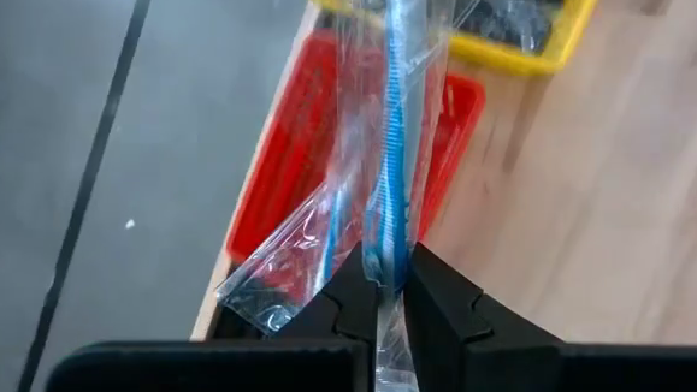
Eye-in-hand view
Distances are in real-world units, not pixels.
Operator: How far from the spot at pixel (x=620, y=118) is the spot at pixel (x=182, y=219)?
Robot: 144.4 centimeters.
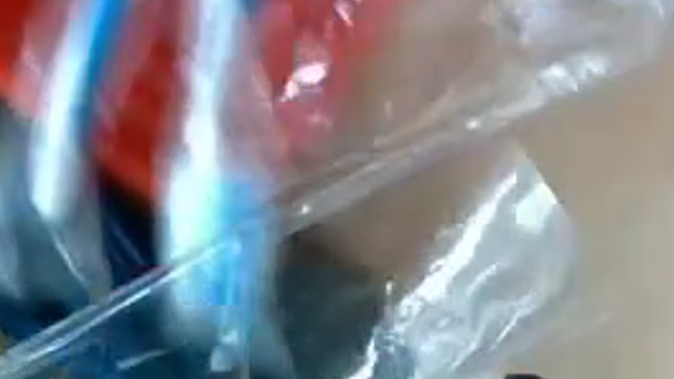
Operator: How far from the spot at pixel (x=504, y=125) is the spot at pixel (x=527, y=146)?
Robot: 0.8 centimeters.
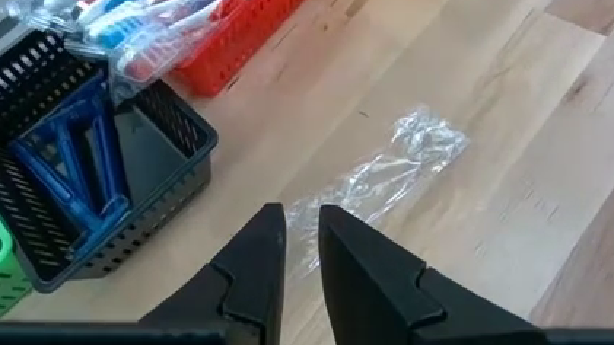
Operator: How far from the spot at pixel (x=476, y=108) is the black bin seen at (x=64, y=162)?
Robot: 25.2 centimeters.
